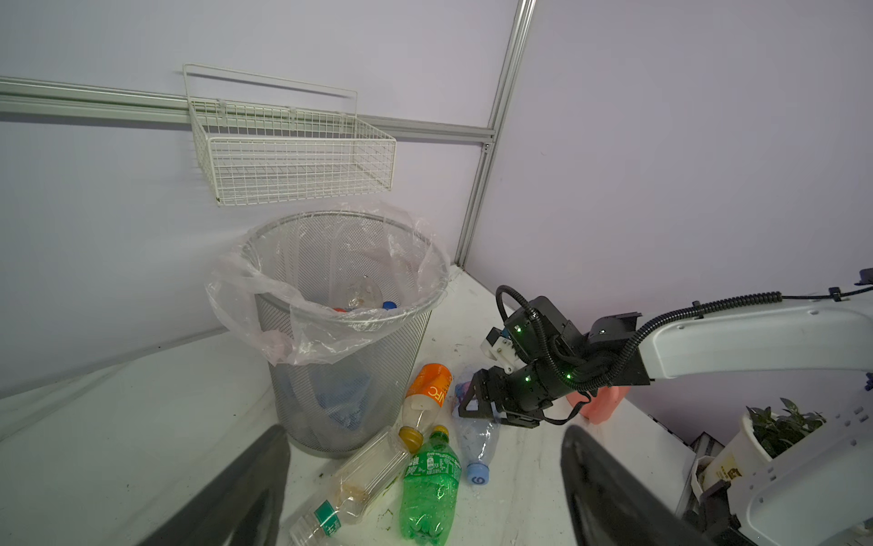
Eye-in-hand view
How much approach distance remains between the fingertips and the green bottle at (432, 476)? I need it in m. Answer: The green bottle at (432, 476) is 0.202 m ahead.
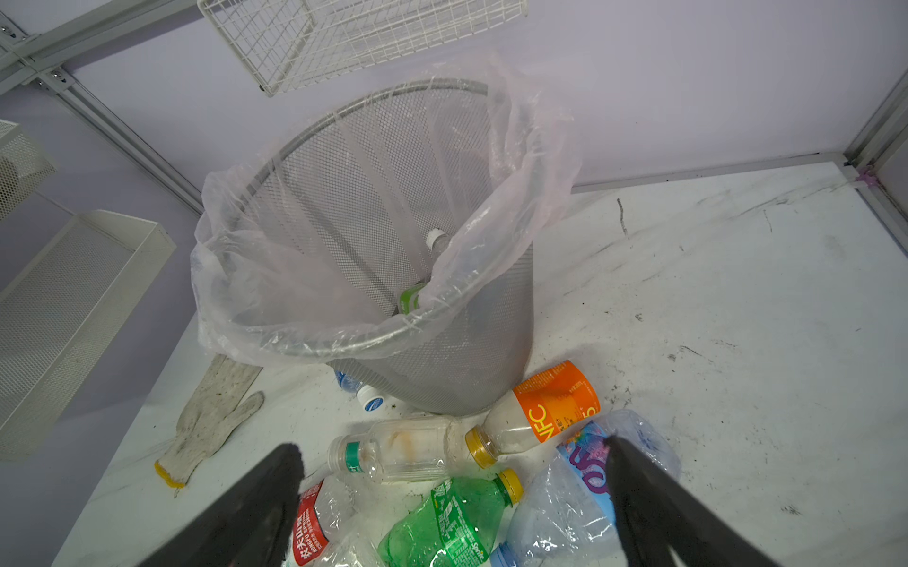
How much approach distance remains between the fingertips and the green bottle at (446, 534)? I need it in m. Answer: The green bottle at (446, 534) is 0.104 m ahead.
